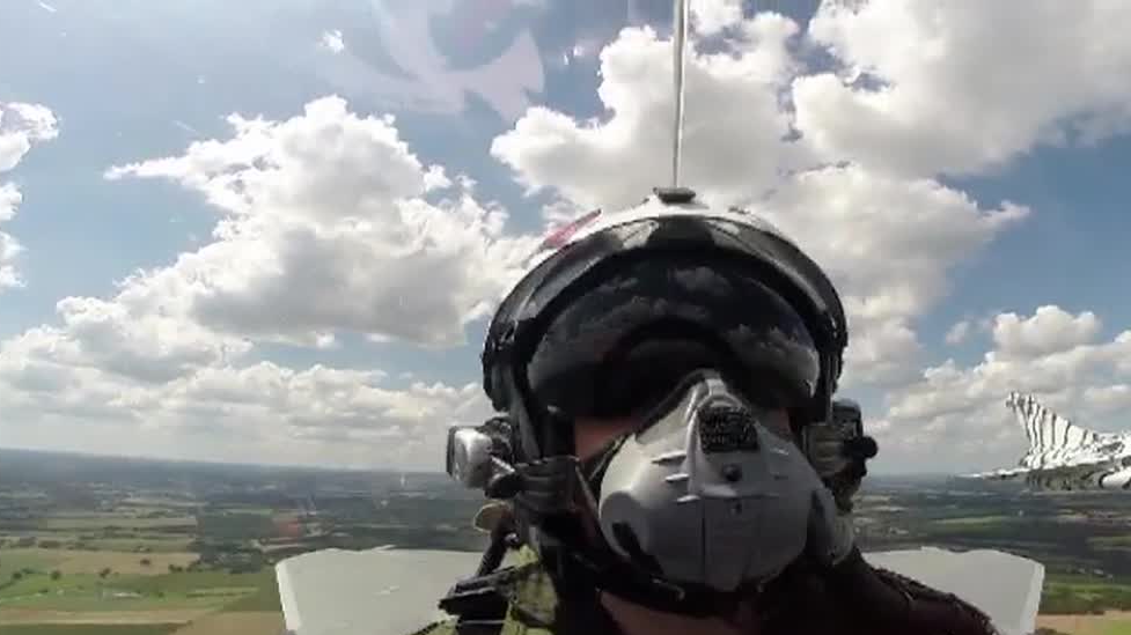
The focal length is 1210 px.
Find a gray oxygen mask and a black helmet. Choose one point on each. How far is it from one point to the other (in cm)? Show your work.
Gray oxygen mask: pixel (710, 489), depth ≈ 79.2 cm
Black helmet: pixel (661, 319), depth ≈ 90.5 cm
Difference across the image ≈ 12.2 cm
Depth difference = 90.5 - 79.2 = 11.3 cm
Straight-line distance = √(difference across the image² + depth difference²) = √(12.2² + 11.3²) = 16.6 cm
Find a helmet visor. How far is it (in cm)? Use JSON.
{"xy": [672, 340], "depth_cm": 90.5}
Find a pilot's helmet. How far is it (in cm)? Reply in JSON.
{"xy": [685, 394], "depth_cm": 85.9}
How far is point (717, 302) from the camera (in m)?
0.910
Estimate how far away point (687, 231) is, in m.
0.923
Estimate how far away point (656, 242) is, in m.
0.920
